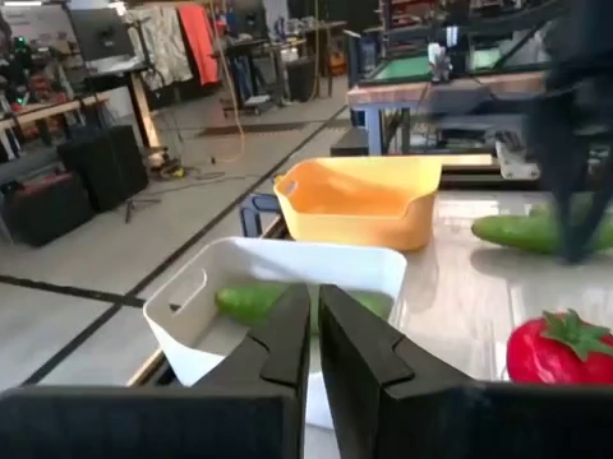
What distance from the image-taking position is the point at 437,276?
46.2 centimetres

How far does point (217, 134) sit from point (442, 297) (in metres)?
5.06

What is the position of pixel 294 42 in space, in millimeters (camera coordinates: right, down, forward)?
(-167, -2461, 5442)

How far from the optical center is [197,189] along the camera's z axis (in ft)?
11.54

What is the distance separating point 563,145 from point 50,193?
3384 millimetres

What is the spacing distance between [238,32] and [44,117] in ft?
9.52

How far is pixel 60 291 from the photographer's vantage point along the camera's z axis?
2259mm

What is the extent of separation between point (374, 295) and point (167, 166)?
393.9cm

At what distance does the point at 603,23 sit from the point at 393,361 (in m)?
0.22

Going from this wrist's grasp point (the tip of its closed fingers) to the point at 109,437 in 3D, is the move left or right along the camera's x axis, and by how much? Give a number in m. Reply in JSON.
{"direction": "left", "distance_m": 0.020}

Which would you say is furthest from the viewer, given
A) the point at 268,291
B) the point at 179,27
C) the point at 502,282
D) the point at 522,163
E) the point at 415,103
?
the point at 179,27

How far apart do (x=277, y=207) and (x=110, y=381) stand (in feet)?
4.40

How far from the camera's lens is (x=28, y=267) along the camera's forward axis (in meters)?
2.59

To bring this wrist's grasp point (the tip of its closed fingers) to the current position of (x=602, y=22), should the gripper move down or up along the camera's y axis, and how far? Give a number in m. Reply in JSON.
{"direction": "up", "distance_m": 0.117}

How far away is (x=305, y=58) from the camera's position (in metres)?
5.70

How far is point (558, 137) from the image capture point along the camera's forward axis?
0.24 metres

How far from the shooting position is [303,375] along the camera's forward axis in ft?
0.20

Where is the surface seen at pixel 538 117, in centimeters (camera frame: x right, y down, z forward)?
(13.3, -6.4, 24.7)

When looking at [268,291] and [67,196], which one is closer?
[268,291]

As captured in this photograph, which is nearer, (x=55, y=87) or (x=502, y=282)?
(x=502, y=282)

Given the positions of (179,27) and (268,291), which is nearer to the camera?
(268,291)

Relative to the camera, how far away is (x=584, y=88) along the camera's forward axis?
0.23 meters

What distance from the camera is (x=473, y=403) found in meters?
0.04

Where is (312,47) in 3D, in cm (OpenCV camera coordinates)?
(7.0, -247.6, 564.7)

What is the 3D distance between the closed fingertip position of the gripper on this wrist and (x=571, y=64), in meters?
0.20

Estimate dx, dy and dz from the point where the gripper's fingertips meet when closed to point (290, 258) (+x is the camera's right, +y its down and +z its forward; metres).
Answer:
(-0.019, 0.008, 0.293)

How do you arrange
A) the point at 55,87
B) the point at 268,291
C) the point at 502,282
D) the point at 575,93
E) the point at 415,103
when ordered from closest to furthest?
the point at 575,93
the point at 268,291
the point at 502,282
the point at 415,103
the point at 55,87
